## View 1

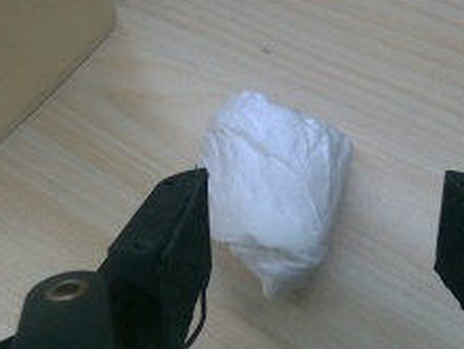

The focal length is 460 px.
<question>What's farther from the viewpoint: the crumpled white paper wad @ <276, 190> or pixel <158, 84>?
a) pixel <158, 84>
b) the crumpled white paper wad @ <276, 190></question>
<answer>a)</answer>
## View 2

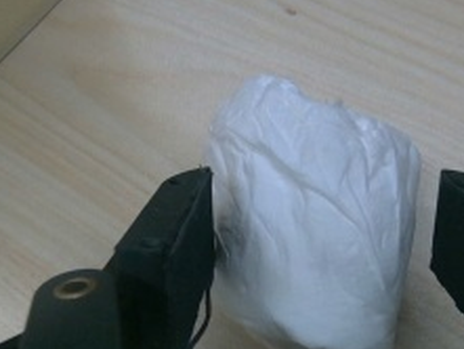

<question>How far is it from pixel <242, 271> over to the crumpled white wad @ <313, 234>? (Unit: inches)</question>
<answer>0.6 in</answer>
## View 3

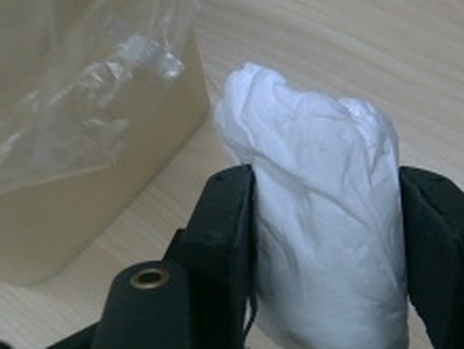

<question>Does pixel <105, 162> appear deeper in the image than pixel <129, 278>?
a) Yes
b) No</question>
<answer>a)</answer>
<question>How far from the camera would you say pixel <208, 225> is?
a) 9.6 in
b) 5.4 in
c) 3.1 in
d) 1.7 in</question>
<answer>c)</answer>
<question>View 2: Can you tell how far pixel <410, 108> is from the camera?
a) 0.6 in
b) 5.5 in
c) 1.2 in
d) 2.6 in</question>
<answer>b)</answer>
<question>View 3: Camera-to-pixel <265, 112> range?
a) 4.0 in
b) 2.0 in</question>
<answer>a)</answer>
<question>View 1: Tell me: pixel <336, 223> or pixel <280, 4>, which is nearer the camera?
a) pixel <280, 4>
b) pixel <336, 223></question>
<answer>b)</answer>
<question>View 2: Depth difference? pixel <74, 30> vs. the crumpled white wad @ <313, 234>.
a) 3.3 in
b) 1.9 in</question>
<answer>a)</answer>
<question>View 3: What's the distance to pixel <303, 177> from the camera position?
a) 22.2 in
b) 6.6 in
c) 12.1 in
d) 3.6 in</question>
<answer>d)</answer>
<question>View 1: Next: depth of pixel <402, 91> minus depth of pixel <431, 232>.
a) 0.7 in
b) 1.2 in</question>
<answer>b)</answer>
